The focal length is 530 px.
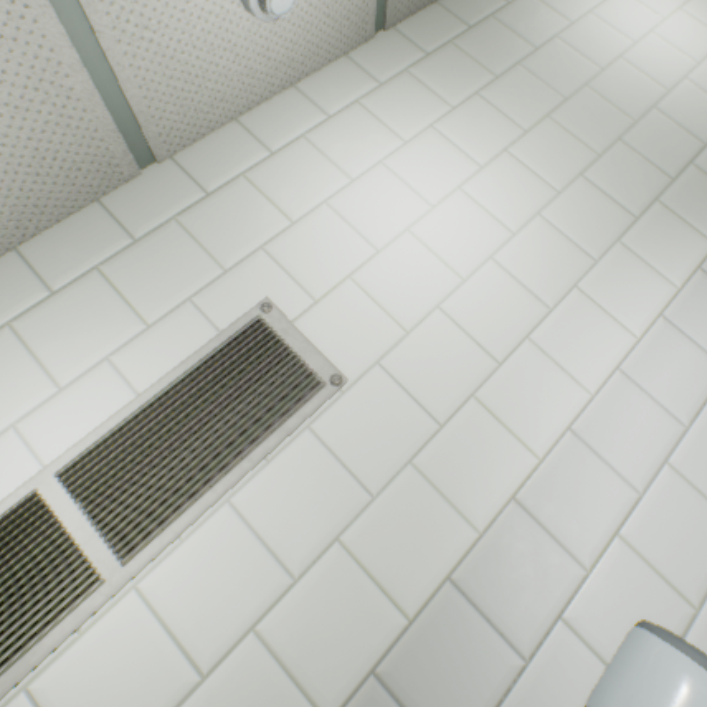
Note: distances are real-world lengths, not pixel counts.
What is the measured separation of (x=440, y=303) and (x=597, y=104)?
107 centimetres

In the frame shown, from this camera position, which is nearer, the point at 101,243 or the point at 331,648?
the point at 331,648

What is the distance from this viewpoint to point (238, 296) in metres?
1.55

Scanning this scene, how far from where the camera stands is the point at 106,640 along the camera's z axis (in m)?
1.29

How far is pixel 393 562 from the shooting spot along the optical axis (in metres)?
1.33

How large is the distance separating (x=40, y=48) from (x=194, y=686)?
1420 millimetres

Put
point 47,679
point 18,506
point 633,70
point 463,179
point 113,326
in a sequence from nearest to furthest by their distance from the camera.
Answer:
point 47,679 → point 18,506 → point 113,326 → point 463,179 → point 633,70

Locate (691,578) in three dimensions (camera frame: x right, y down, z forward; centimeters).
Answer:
(85, 56, 131)

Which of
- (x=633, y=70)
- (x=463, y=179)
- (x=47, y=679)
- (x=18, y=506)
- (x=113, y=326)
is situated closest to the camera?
(x=47, y=679)

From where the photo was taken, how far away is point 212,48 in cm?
148

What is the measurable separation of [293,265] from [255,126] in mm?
548

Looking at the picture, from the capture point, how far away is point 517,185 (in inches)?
66.6

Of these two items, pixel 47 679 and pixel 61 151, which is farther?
pixel 61 151

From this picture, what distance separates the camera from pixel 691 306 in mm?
1554

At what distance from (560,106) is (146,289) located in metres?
1.56

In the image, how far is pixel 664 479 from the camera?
1388 millimetres

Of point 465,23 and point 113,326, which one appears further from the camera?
point 465,23

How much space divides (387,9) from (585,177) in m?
0.97

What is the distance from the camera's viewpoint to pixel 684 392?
1465mm

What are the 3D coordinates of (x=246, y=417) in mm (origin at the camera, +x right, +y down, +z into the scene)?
(-262, 152, 1425)

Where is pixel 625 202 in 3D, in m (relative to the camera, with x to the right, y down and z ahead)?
(0.94, -0.52, 1.68)

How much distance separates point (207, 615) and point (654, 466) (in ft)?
3.84

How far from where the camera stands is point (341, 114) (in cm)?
177
